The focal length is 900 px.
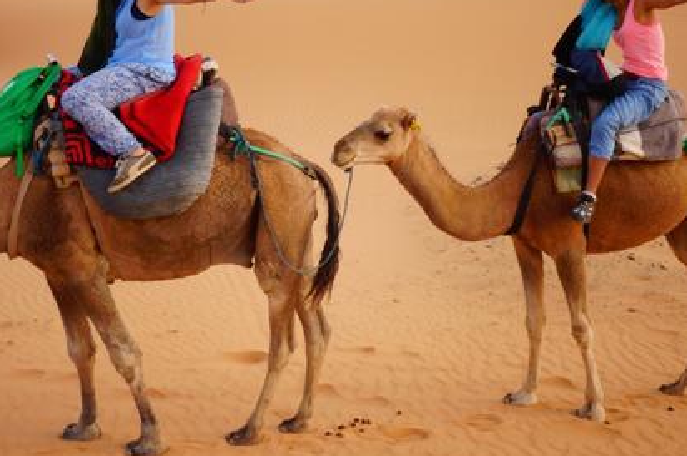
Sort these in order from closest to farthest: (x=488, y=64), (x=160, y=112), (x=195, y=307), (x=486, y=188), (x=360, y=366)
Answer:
(x=160, y=112) < (x=486, y=188) < (x=360, y=366) < (x=195, y=307) < (x=488, y=64)

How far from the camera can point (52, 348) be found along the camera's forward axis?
8818 millimetres

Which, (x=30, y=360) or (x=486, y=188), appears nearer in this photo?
(x=486, y=188)

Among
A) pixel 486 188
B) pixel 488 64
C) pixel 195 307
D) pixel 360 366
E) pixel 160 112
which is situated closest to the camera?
pixel 160 112

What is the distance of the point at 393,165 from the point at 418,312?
3.85 meters

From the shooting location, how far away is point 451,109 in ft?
58.9

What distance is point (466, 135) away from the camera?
16.5m

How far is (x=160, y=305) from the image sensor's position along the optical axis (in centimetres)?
1018

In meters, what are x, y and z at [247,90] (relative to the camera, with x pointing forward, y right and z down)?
(18.71, -2.03, -2.87)

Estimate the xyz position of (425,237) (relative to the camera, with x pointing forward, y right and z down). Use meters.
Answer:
(12.46, 1.11, 0.13)

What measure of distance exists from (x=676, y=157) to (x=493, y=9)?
1650 cm

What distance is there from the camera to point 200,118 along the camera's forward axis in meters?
5.91

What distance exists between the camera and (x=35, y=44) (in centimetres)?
2193

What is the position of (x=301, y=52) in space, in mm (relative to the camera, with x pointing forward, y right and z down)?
(20656, -979, -4036)

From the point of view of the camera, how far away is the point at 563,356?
8.57 meters

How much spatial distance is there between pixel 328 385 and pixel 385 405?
0.67 metres

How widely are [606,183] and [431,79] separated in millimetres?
12669

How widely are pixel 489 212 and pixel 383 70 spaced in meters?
13.3

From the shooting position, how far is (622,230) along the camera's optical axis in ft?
23.5

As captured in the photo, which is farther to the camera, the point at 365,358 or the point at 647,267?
the point at 647,267

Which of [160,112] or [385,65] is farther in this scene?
[385,65]

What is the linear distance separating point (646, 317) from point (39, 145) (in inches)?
261

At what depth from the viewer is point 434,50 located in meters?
20.5
